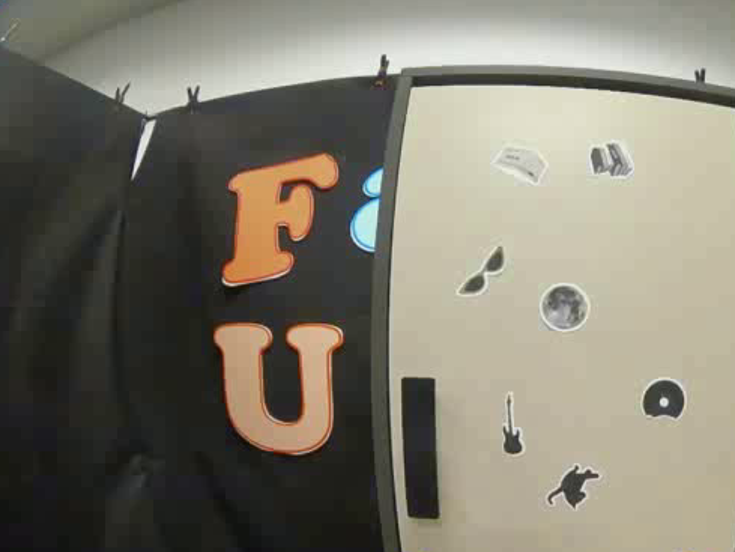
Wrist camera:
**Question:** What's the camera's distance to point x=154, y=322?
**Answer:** It's 42.0 in away.

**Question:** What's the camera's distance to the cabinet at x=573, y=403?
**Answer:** It's 15.2 in away.

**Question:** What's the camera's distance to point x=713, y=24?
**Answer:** It's 38.9 in away.

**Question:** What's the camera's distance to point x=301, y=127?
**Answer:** It's 42.5 in away.

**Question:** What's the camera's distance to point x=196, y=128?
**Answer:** It's 45.5 in away.

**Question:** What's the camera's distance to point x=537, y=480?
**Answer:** It's 15.1 in away.

